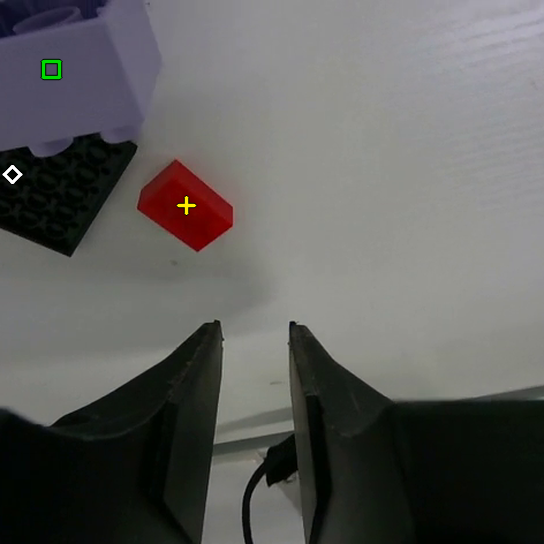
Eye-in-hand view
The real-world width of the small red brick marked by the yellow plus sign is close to 2.5 cm.
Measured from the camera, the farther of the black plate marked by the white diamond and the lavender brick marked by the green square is the black plate.
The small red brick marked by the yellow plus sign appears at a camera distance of 12.9 cm.
